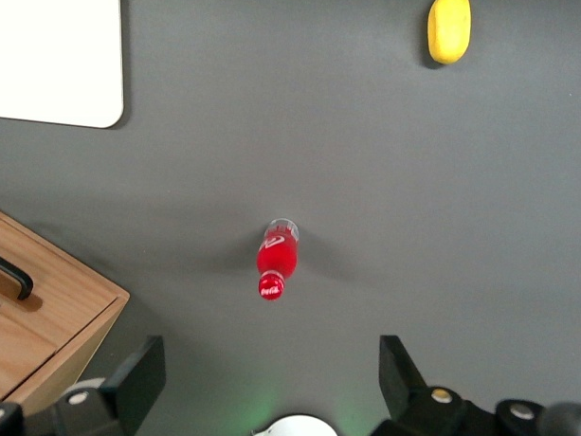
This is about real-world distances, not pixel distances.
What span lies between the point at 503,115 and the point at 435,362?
0.419 meters

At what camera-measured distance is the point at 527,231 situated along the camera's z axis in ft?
1.841

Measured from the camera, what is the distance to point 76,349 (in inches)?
18.47

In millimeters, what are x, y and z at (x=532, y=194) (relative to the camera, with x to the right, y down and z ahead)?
(364, -35, 545)

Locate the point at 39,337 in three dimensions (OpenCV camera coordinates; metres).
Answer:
(-0.311, 0.149, 0.448)

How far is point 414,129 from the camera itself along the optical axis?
52.5 cm

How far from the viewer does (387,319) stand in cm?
61.3

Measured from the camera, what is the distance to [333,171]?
1.793ft

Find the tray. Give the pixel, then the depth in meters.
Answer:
[49, 56], 0.513 meters

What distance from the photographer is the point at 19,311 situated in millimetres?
461

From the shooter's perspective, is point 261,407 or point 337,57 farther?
point 261,407

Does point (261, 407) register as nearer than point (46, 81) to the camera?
No

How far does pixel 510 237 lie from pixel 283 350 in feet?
1.357

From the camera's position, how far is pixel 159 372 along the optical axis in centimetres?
14.1

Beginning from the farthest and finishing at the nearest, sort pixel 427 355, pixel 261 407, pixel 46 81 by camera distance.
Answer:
pixel 261 407 → pixel 427 355 → pixel 46 81

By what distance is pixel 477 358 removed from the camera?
0.628m

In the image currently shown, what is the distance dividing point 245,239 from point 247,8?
33.1 centimetres

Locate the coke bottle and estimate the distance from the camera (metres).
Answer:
[276, 259], 0.442 metres

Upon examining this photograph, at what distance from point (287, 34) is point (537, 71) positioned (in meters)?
0.347
